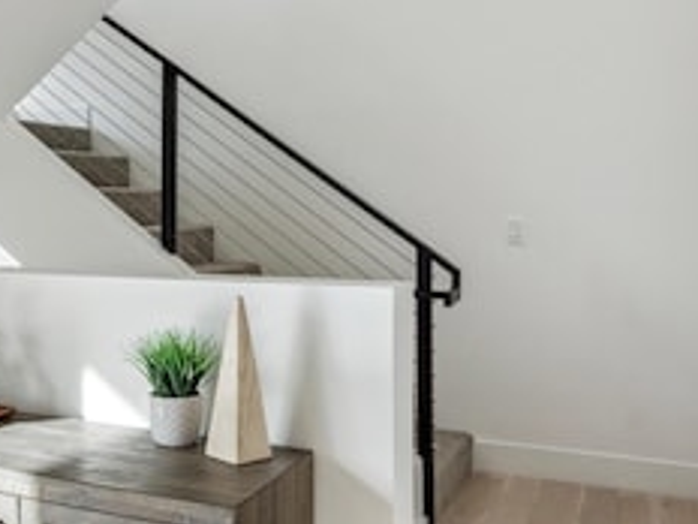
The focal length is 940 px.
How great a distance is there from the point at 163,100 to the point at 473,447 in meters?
2.07

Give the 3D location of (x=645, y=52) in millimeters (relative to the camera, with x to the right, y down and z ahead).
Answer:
(1166, -865, 4143)

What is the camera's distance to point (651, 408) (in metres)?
4.24

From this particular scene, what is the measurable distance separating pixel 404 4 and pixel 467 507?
7.21ft

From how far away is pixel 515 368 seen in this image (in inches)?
173

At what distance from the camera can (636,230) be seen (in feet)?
13.8

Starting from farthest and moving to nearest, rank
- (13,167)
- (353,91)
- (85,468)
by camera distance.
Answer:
(353,91)
(13,167)
(85,468)

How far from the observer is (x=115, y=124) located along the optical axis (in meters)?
4.87

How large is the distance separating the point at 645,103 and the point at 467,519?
1828 millimetres

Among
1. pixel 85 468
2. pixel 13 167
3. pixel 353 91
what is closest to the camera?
pixel 85 468

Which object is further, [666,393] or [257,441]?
[666,393]

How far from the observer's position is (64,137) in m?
4.34

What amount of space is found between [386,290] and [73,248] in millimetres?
2118

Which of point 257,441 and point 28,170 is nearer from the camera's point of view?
point 257,441

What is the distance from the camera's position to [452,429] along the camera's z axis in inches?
176

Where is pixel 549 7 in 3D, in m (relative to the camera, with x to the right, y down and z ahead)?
(0.82, -1.10, 4.24)

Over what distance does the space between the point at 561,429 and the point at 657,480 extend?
0.40 m

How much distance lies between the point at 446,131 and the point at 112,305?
2.45 metres

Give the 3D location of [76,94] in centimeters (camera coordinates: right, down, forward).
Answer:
(-147, -91, 489)

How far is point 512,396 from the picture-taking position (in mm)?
4406

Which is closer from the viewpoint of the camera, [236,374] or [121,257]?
[236,374]

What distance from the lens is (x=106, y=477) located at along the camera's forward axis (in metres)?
1.87

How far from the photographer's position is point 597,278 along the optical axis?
168 inches
